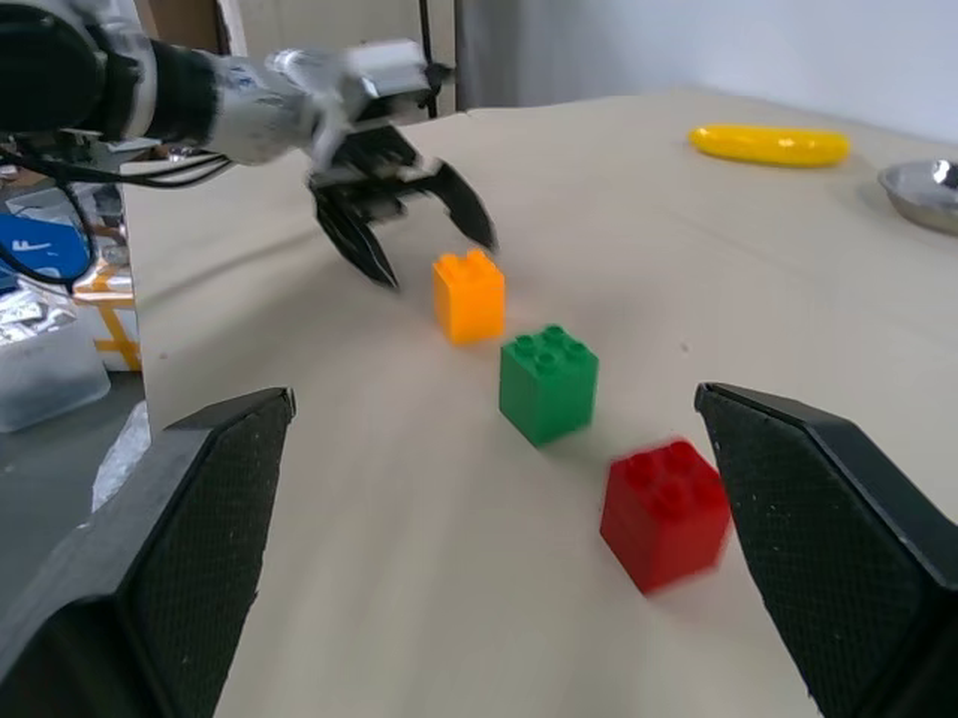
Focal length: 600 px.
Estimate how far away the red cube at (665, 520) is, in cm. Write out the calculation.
Physical size ≈ 4.3 cm
Endpoints: (642, 451), (685, 576)
Size in pixels = √((685 - 642)² + (576 - 451)²) = 132 px
Distance = focal length × physical size / size in pixels = 600 × 4.3 / 132 = 19.5 cm
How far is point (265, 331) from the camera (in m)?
0.339
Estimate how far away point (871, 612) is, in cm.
6.2
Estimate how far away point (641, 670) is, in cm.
17.6
